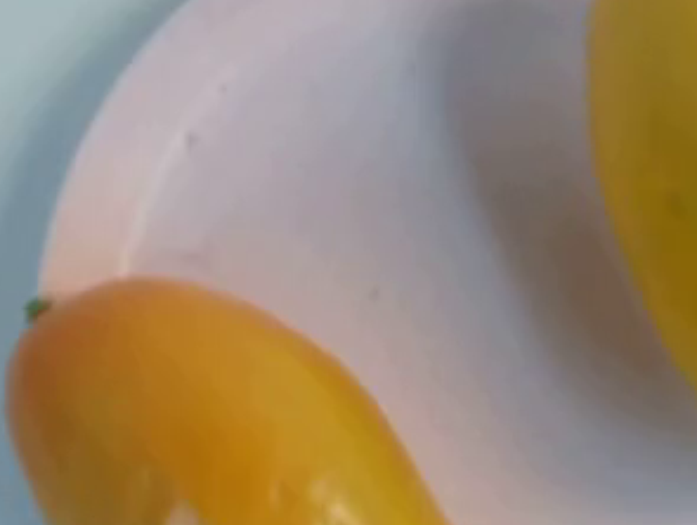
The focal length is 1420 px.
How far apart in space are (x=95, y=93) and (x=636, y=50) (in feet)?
0.443

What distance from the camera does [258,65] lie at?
0.326 m

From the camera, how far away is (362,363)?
0.317 meters

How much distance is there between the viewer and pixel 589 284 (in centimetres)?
31.0

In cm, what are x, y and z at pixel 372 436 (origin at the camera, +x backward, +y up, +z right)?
(-26.5, -3.2, 0.4)

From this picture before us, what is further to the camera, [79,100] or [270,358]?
[79,100]

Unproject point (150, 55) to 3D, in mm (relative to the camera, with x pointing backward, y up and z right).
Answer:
(-328, 47, -44)

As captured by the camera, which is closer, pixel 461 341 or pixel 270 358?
pixel 270 358

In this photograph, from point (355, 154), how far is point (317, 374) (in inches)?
2.96

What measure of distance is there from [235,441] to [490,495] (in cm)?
7.6

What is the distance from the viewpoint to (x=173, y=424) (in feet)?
0.840

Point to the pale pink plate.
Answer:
(372, 157)

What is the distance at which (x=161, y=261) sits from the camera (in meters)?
0.325

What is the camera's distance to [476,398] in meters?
0.311

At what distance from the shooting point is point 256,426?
254 mm

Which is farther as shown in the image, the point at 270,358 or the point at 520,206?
the point at 520,206

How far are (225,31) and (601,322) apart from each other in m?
0.106

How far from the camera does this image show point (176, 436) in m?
0.255
